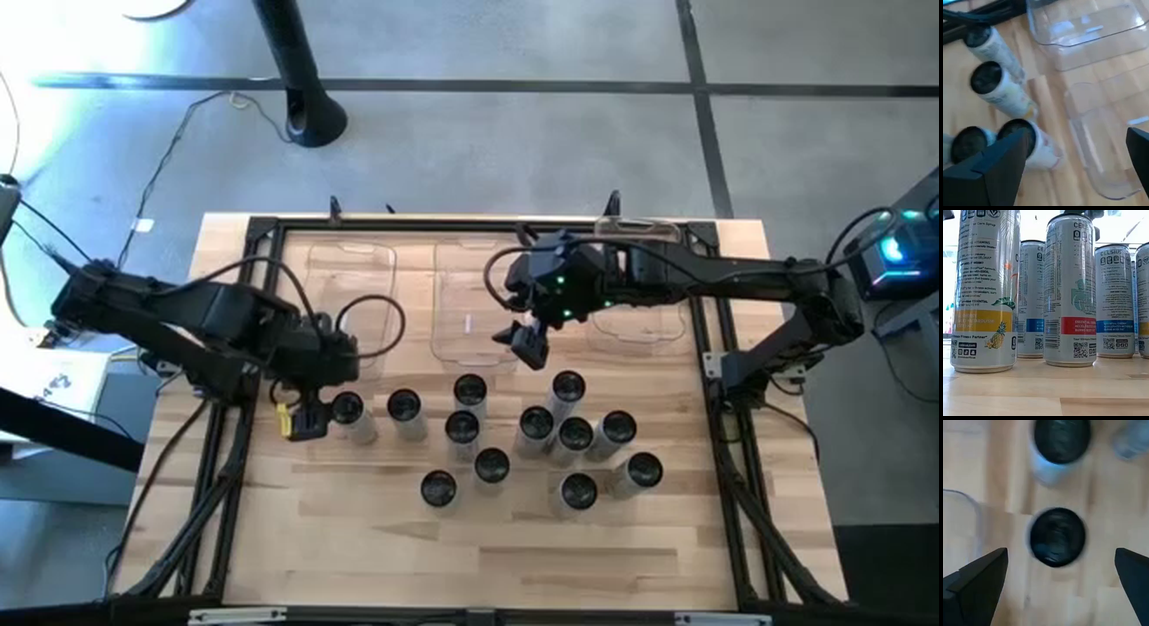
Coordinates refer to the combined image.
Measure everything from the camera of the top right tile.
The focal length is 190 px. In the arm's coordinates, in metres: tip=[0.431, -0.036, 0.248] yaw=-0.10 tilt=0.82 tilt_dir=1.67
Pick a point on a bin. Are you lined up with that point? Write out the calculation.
Bin: at (1110, 137)
Spot straight below the gripper: (1096, 171)
Gap right in the image ≈ 0.030 m
Gap up in the image ≈ 0.060 m
Image right, in the arm's axes = (cos(yaw), sin(yaw)) = (cos(-0.10), sin(-0.10)) = (0.995, -0.100)
Image up, in the arm's axes = (-sin(yaw), cos(yaw)) = (0.100, 0.995)
Move = gap right * image right + gap up * image up = 0.030 * (0.995, -0.100) + 0.060 * (0.100, 0.995) = (0.036, 0.057) m
Goal = tip + move = (0.431, -0.036) + (0.036, 0.057) = (0.467, 0.021) m
Distance to move = sqrt(0.036^2 + 0.057^2) = 0.067 m
Lined up (within 0.02 m)? 0.067 >= 0.02, so no
